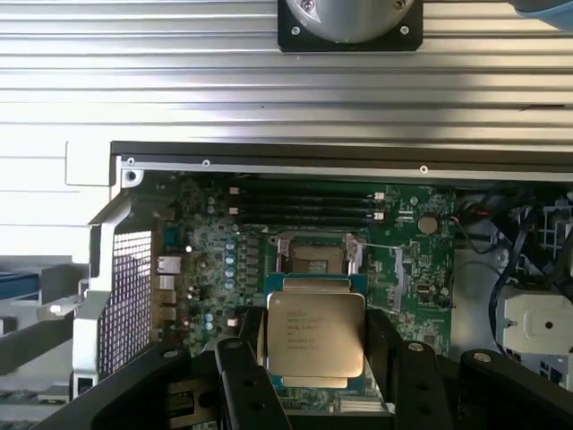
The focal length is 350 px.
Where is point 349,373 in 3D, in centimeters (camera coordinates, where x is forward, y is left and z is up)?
(13.4, -2.4, -5.9)

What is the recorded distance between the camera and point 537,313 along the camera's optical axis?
28.6 cm

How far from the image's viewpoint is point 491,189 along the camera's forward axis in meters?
0.379

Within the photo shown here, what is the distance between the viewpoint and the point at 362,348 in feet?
0.440

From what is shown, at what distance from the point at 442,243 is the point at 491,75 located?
197 mm

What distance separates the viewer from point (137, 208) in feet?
0.858

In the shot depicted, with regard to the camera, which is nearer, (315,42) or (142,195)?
(142,195)

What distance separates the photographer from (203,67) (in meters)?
0.403

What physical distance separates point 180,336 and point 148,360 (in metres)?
0.307

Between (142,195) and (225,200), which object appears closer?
(142,195)

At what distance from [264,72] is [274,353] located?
34.4cm

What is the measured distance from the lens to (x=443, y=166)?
0.223 meters

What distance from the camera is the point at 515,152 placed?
0.726 feet

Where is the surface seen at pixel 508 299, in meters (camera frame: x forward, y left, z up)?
(0.290, -0.185, -0.067)

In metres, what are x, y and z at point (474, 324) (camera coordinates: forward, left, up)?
(0.382, -0.207, -0.115)

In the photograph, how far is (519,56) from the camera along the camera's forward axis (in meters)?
0.386

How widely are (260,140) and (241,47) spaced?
110 millimetres

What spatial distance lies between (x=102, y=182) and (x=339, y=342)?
18.4 cm

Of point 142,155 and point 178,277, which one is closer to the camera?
point 142,155

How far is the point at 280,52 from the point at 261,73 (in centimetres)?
3.2

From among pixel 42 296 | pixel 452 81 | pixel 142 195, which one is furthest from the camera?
pixel 452 81

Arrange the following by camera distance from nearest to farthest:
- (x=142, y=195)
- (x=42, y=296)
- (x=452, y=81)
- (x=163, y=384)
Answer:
(x=163, y=384), (x=142, y=195), (x=42, y=296), (x=452, y=81)

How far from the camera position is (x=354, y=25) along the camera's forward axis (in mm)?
367
